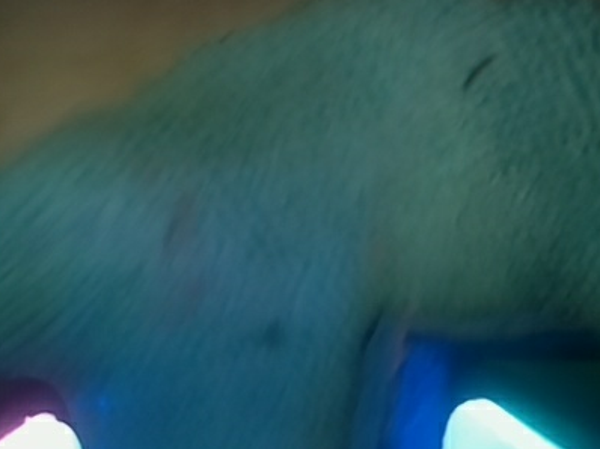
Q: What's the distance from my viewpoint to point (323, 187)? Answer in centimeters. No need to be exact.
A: Close to 8cm.
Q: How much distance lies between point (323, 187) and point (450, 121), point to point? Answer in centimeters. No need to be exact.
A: The distance is about 2cm.
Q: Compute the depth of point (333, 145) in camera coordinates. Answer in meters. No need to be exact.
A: About 0.08m from the camera.
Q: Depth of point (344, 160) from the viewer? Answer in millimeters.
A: I'd say 80mm.
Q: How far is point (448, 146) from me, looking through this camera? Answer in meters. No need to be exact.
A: 0.08m.
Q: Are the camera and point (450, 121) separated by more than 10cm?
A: no
